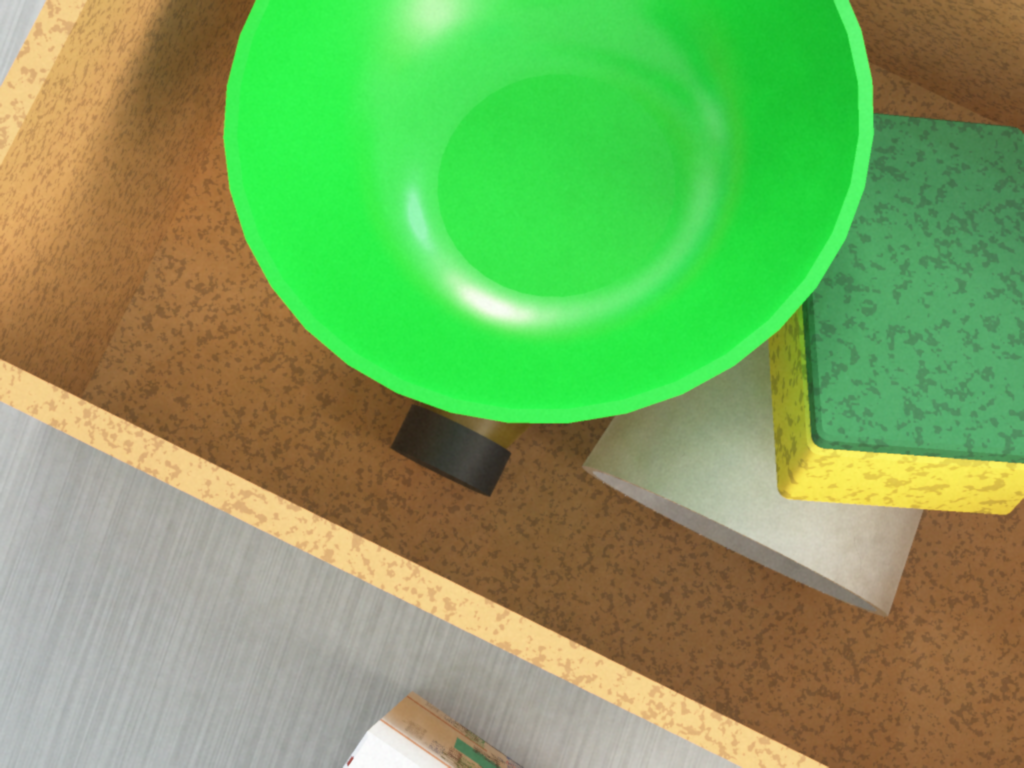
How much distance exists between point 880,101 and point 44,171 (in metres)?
0.253

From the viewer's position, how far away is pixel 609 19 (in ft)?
1.688

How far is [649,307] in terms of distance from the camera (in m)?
0.497

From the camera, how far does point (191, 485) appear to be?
1.417 feet

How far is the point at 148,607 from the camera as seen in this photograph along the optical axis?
0.598m

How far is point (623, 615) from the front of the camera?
1.955ft

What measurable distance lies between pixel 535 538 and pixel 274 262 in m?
0.163

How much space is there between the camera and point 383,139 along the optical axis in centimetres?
51.0

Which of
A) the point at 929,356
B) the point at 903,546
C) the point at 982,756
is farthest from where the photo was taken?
the point at 982,756

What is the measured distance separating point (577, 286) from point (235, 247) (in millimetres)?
141

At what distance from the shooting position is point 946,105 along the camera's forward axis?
611 mm

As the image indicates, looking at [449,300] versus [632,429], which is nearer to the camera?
[449,300]

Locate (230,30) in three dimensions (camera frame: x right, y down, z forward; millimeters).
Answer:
(-75, -94, 569)

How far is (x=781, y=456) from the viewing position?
1.591 ft

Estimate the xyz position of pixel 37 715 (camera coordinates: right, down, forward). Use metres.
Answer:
(-0.131, 0.092, 0.595)

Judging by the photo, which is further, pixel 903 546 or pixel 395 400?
pixel 395 400

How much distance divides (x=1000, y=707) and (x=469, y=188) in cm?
21.6
